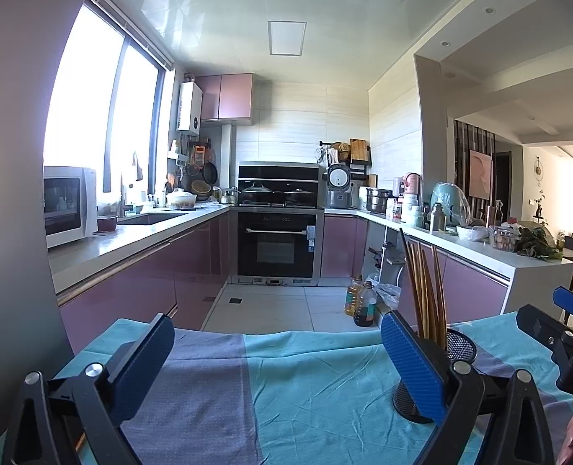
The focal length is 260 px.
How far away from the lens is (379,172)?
8.374 feet

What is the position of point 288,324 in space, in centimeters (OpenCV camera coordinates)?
(2.0, 66.4, 179.2)

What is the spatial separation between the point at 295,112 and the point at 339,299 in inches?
80.62

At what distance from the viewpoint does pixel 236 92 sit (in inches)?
94.46

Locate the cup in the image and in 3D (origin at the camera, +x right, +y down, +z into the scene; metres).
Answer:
(459, 348), at (0.222, 0.144, 0.249)

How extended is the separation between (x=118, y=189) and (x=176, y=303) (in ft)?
2.62

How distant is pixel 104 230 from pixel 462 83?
3207mm

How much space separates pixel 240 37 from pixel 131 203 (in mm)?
1566

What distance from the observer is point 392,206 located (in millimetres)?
1918

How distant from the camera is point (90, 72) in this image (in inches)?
38.18

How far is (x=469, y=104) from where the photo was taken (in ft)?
7.47

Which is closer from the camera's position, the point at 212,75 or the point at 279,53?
the point at 279,53

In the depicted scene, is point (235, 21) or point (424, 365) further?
point (235, 21)

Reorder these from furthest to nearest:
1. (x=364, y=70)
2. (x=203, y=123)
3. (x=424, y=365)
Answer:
(x=203, y=123)
(x=364, y=70)
(x=424, y=365)

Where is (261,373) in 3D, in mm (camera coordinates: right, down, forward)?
(-31, 189, 307)

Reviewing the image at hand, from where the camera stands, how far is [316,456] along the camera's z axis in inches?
7.17

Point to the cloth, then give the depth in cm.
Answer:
(316, 411), 24.9 cm

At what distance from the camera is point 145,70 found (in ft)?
5.32

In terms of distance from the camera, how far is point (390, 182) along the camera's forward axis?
7.546 ft
